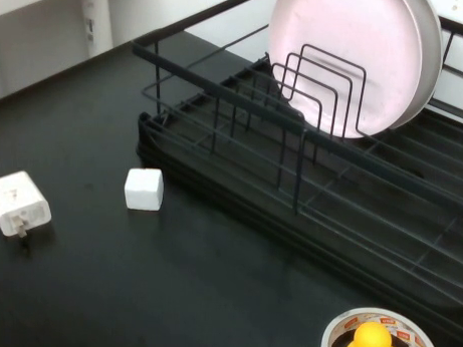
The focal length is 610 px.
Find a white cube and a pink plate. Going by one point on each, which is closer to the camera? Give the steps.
White cube: at (145, 186), depth ≈ 62.5 cm
Pink plate: at (357, 38), depth ≈ 68.9 cm
Comparison: 62.5 < 68.9
Answer: white cube
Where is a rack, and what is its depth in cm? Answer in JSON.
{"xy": [366, 214], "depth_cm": 65.3}
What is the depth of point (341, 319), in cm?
53.8
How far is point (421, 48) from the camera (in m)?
0.635
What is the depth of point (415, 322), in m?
0.572
